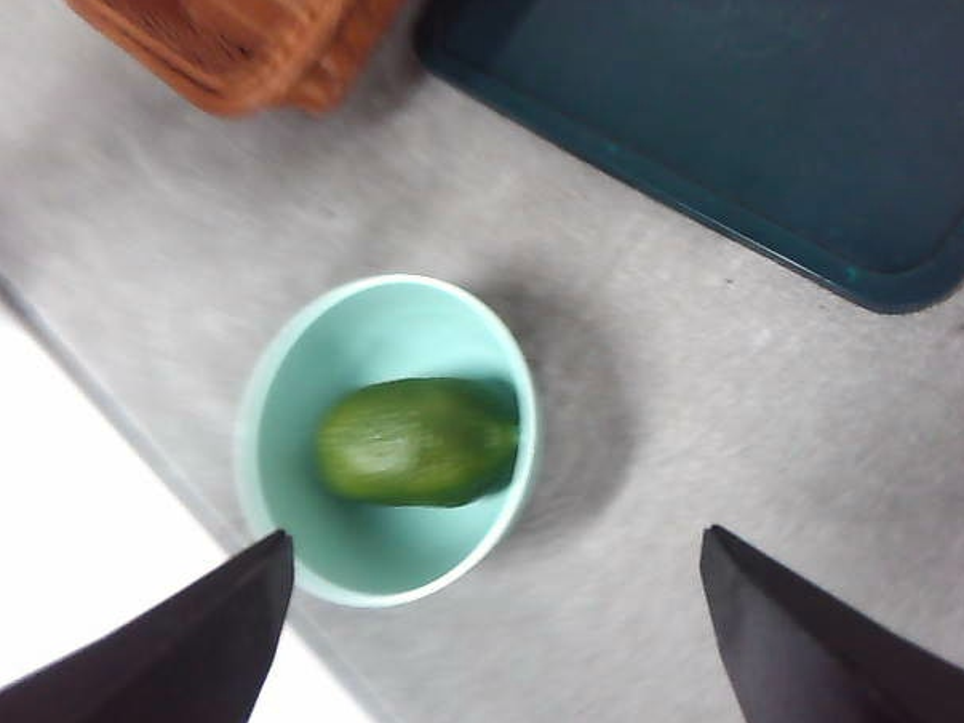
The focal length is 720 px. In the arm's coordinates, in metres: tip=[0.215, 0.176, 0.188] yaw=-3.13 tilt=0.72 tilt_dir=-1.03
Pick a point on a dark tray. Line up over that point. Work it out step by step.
Dark tray: pixel (820, 128)
Where the gripper would land: (672, 554)
Gap right in the image ≈ 0.065 m
Gap up in the image ≈ 0.159 m
Image right, in the arm's axes = (cos(yaw), sin(yaw)) = (cos(-3.13), sin(-3.13)) = (-1.000, -0.012)
Image up, in the arm's axes = (-sin(yaw), cos(yaw)) = (0.012, -1.000)
Move = gap right * image right + gap up * image up = 0.065 * (-1.000, -0.012) + 0.159 * (0.012, -1.000) = (-0.063, -0.160) m
Target = tip + move = (0.215, 0.176) + (-0.063, -0.160) = (0.152, 0.016) m
Length of the move = sqrt((-0.063)^2 + (-0.160)^2) = 0.172 m
Lined up to begin with (within 0.02 m)? 0.172 >= 0.02, so no
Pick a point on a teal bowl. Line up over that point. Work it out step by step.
Teal bowl: pixel (397, 325)
Where the gripper would land: (672, 554)
Gap right in the image ≈ -0.104 m
Gap up in the image ≈ 0.092 m
Image right, in the arm's axes = (cos(yaw), sin(yaw)) = (cos(-3.13), sin(-3.13)) = (-1.000, -0.012)
Image up, in the arm's axes = (-sin(yaw), cos(yaw)) = (0.012, -1.000)
Move = gap right * image right + gap up * image up = -0.104 * (-1.000, -0.012) + 0.092 * (0.012, -1.000) = (0.105, -0.091) m
Target = tip + move = (0.215, 0.176) + (0.105, -0.091) = (0.320, 0.085) m
Length of the move = sqrt(0.105^2 + (-0.091)^2) = 0.139 m
Lined up to begin with (within 0.02 m)? 0.139 >= 0.02, so no
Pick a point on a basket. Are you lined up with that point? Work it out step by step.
Basket: pixel (234, 53)
Where the gripper would land: (672, 554)
Gap right in the image ≈ -0.212 m
Gap up in the image ≈ 0.255 m
Image right, in the arm's axes = (cos(yaw), sin(yaw)) = (cos(-3.13), sin(-3.13)) = (-1.000, -0.012)
Image up, in the arm's axes = (-sin(yaw), cos(yaw)) = (0.012, -1.000)
Move = gap right * image right + gap up * image up = -0.212 * (-1.000, -0.012) + 0.255 * (0.012, -1.000) = (0.215, -0.252) m
Target = tip + move = (0.215, 0.176) + (0.215, -0.252) = (0.430, -0.076) m
Length of the move = sqrt(0.215^2 + (-0.252)^2) = 0.331 m
Lined up (within 0.02 m)? 0.331 >= 0.02, so no
